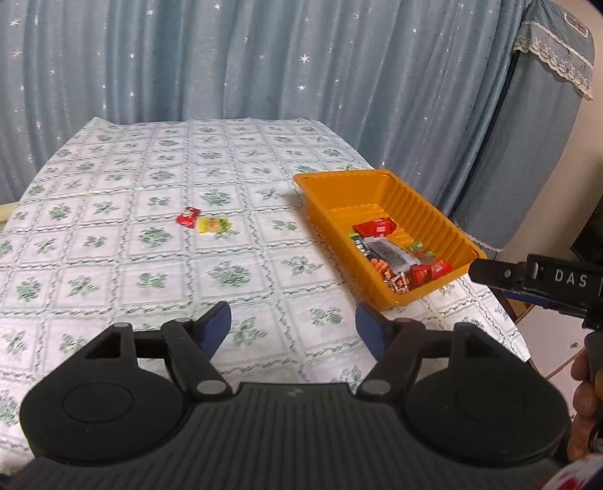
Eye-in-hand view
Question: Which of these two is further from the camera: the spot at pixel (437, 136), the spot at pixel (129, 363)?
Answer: the spot at pixel (437, 136)

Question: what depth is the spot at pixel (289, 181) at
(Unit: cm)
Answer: roughly 55.8 centimetres

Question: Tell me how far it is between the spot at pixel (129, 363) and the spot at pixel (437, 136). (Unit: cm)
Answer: roughly 147.2 centimetres

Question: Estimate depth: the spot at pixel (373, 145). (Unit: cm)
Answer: roughly 109.7 centimetres

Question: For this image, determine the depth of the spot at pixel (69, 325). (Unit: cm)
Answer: roughly 24.6 centimetres

